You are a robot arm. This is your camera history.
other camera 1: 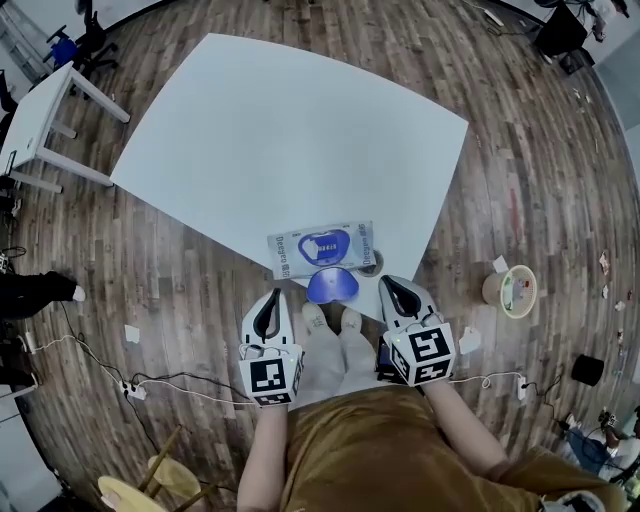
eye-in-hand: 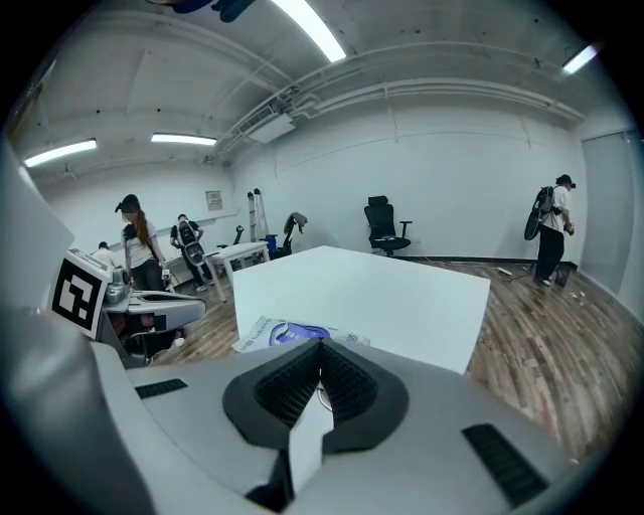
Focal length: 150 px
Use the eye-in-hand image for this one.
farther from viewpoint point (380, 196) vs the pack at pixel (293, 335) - Point (380, 196).
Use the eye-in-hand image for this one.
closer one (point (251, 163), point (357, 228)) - Point (357, 228).
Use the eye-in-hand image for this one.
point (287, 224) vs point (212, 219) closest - Point (287, 224).
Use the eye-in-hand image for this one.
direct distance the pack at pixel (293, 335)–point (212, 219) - 4.38 m.
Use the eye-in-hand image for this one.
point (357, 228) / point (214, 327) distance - 2.69 m.
